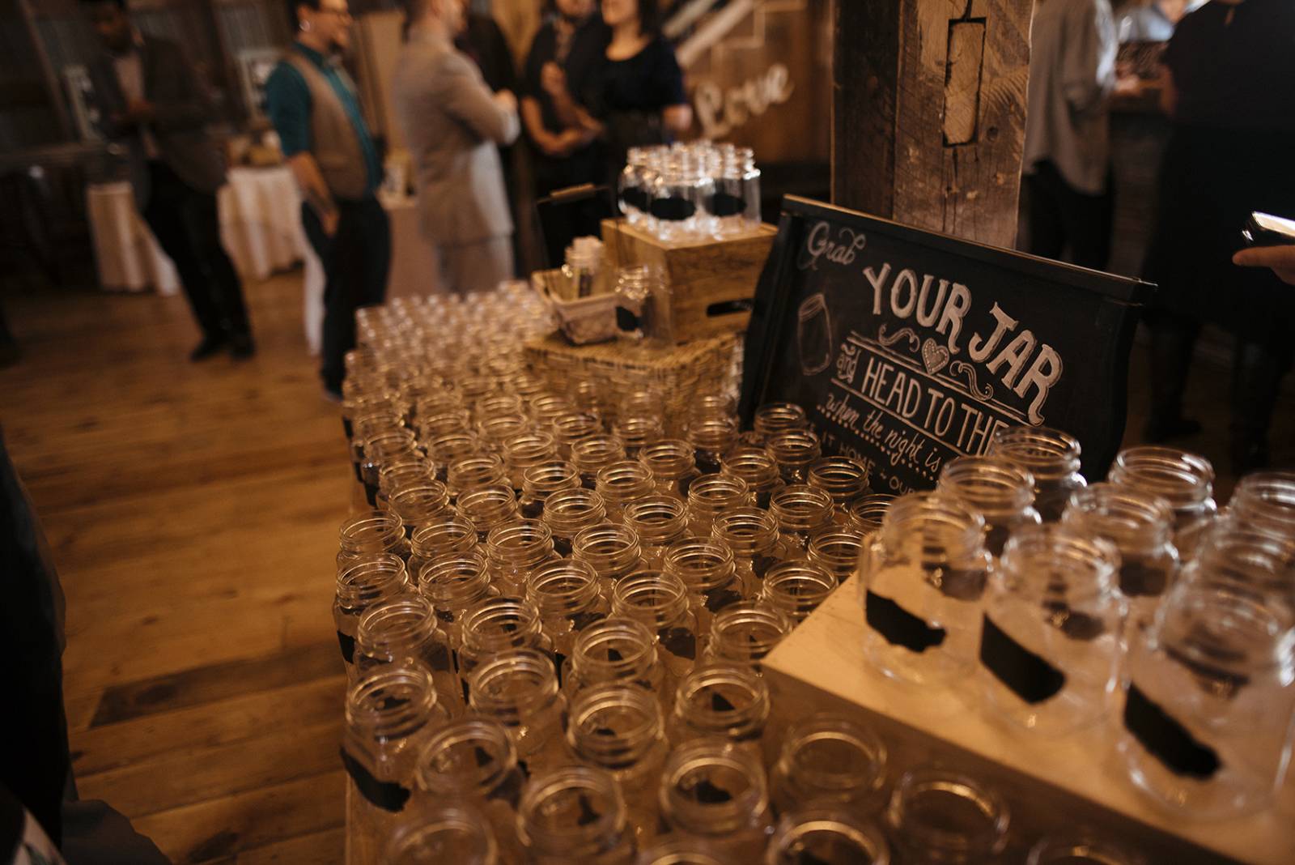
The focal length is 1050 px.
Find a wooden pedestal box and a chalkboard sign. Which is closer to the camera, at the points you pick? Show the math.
Wooden pedestal box: pixel (697, 274), depth: about 139.7 cm
Chalkboard sign: pixel (936, 343), depth: about 108.5 cm
Depths: 108.5 < 139.7
Answer: chalkboard sign
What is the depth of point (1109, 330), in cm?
92.1
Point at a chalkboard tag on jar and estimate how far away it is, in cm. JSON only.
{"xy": [1018, 666], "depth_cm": 68.7}
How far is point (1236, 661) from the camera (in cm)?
62.7
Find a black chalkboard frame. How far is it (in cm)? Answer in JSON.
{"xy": [999, 257], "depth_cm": 101.8}
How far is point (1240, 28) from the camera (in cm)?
186.3
